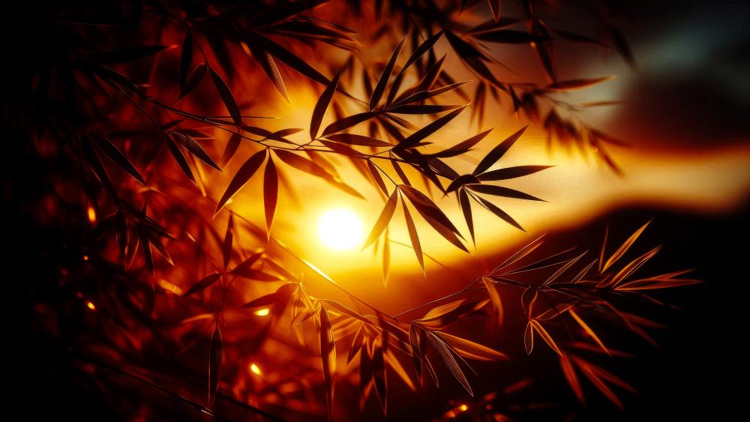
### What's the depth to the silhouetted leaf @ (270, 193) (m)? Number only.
0.38

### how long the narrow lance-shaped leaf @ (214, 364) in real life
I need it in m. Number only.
0.09

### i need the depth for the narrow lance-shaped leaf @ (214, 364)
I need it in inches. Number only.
17

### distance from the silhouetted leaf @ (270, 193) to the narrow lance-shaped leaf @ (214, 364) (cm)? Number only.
21

